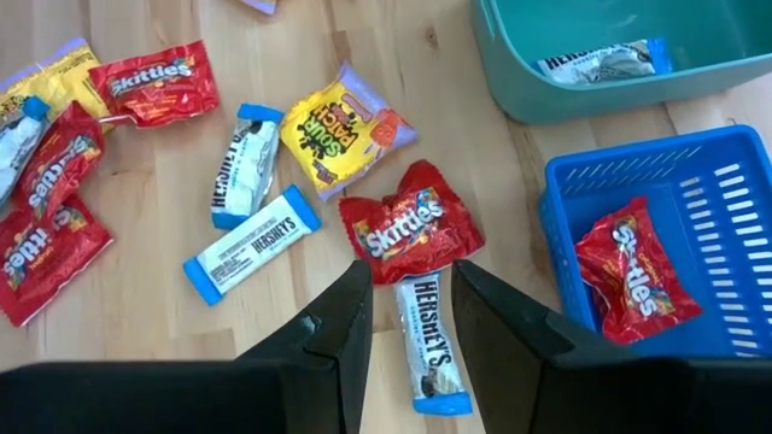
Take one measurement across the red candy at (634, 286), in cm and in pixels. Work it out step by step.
Actual size: about 7.4 cm
Opposite edges: (599, 218), (658, 333)
Apparent size = sqrt((658 - 599)^2 + (333 - 218)^2) = 129 px
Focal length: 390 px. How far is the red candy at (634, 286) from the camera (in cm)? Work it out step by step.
Depth = focal length * actual size / apparent size = 390 * 7.4 / 129 = 22.4 cm
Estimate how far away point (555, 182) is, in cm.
20.4
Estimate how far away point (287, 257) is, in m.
0.263
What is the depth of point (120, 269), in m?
0.268
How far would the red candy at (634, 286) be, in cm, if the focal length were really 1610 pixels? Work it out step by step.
Depth = focal length * actual size / apparent size = 1610 * 7.4 / 129 = 92.4 cm
